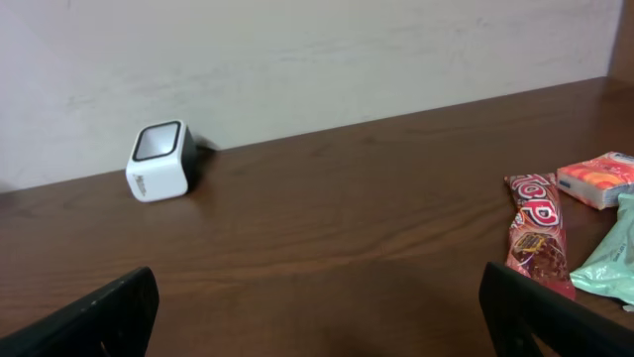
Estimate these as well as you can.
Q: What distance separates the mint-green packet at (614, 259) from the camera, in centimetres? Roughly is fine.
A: 25 centimetres
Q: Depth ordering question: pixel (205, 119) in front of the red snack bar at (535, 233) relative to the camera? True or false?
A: False
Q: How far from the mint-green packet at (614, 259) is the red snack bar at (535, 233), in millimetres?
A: 55 millimetres
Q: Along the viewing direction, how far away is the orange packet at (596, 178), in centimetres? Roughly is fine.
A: 32 centimetres
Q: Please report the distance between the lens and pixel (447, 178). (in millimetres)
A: 412 millimetres
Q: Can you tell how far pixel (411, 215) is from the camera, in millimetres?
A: 365 millimetres
